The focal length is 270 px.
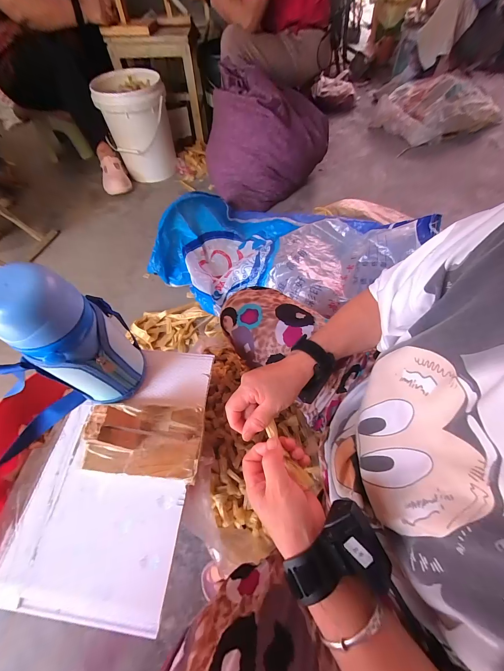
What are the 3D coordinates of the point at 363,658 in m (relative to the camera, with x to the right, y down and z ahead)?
(0.090, 0.260, 0.216)

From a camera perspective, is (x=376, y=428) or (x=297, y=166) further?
(x=297, y=166)

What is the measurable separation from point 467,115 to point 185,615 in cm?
223.1

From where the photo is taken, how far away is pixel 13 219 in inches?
39.82

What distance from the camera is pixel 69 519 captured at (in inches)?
12.54

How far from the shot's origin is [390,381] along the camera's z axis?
12.00 inches

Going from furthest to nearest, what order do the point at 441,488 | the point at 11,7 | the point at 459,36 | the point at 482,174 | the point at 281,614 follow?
the point at 459,36
the point at 482,174
the point at 11,7
the point at 281,614
the point at 441,488

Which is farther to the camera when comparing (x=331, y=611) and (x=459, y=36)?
(x=459, y=36)

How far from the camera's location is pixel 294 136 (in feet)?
3.33

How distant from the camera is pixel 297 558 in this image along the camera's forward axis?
0.24m

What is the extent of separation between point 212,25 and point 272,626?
6.458ft

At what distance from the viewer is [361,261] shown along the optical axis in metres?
0.70

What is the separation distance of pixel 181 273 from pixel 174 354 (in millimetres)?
542

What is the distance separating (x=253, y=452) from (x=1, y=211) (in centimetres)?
131.0

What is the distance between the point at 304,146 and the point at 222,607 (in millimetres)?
1346

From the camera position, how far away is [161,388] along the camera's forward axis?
0.40 meters

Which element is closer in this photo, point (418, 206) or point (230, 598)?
point (230, 598)

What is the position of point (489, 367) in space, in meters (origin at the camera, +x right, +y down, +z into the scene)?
(0.184, 0.025, 0.208)

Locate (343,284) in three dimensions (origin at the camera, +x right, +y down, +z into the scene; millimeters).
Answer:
(256, -145, 757)

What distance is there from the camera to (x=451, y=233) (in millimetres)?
288

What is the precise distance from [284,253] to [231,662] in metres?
0.78

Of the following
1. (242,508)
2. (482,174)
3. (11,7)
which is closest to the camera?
(242,508)

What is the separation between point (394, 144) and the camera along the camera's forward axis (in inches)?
55.29
